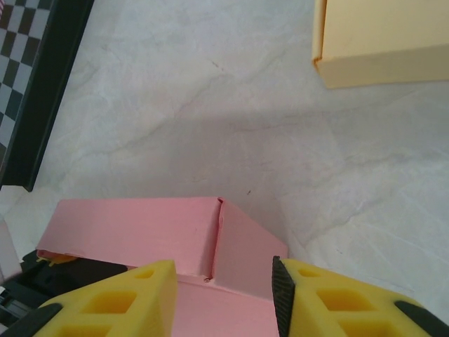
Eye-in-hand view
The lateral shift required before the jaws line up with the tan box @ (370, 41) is nine centimetres right.
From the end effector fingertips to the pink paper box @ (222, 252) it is four centimetres.
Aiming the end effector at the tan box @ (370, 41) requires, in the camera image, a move up.
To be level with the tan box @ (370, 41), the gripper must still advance eleven centimetres.
